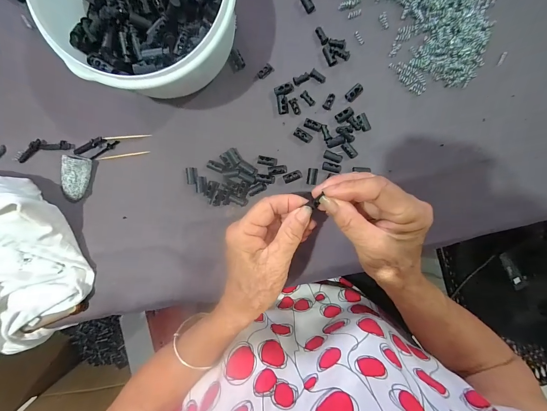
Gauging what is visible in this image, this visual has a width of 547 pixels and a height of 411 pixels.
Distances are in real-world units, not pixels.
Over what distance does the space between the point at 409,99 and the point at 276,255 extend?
220mm

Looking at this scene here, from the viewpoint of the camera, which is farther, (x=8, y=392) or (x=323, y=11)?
(x=8, y=392)

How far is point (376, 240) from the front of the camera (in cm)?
19.9

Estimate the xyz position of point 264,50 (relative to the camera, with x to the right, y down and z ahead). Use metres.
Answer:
(-0.010, -0.164, 0.264)

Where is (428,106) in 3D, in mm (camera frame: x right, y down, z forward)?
(168, -107, 272)

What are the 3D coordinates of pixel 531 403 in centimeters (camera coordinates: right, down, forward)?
(23.5, 18.0, 22.8)

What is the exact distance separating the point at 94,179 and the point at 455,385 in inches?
16.32

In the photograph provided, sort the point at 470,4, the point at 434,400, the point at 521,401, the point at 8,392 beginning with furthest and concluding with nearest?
the point at 8,392, the point at 470,4, the point at 521,401, the point at 434,400

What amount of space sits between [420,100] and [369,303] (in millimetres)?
241

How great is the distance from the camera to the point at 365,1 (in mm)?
257

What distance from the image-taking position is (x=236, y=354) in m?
0.233

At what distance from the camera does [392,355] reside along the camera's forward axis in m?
0.231

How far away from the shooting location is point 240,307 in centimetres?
21.2

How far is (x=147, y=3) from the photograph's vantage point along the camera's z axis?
0.739ft

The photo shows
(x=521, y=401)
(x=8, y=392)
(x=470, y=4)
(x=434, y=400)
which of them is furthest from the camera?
(x=8, y=392)

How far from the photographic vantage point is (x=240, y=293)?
0.210 metres

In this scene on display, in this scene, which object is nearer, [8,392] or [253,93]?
[253,93]

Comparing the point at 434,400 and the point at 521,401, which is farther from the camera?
the point at 521,401

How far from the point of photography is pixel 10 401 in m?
0.597

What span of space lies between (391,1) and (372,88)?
0.085 meters

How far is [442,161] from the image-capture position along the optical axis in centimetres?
27.9

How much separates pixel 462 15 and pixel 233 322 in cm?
37.0

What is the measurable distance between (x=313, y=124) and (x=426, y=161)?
134mm
